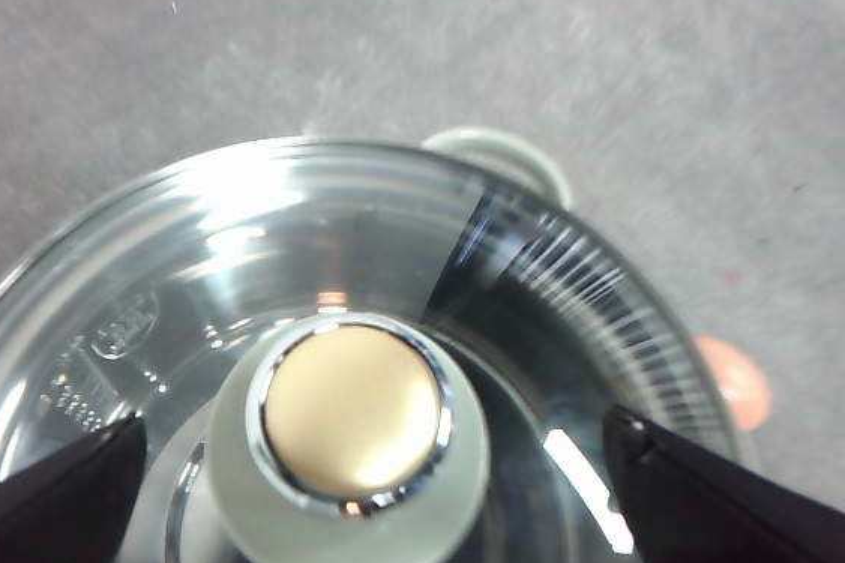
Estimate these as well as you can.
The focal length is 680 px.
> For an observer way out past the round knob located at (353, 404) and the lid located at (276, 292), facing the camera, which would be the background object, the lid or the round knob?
the round knob
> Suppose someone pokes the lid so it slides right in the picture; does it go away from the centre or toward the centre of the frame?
toward the centre
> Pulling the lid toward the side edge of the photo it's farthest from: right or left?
right
